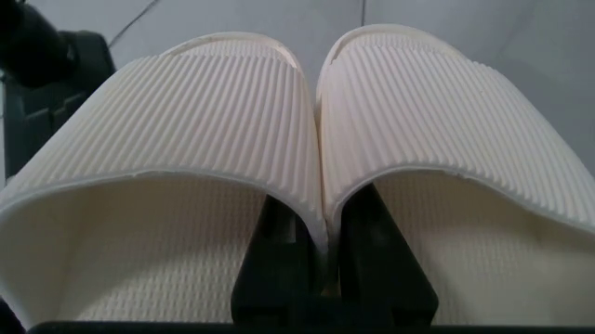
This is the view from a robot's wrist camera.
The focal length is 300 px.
[request] Depth to pixel column 107, row 64, please. Measure in m. No need to be exact.
[reply] 0.40
[request] How far is pixel column 81, row 48 from where the picture was taken? Measure in m. No need to be exact.
[reply] 0.40
[request] How far does pixel column 544, row 46 lie from the point of view of this shot? Measure in m. No need to be exact.
[reply] 0.30
[request] What's the distance from my viewpoint to pixel column 519, row 69? Measure in m. No need to be exact.
[reply] 0.30
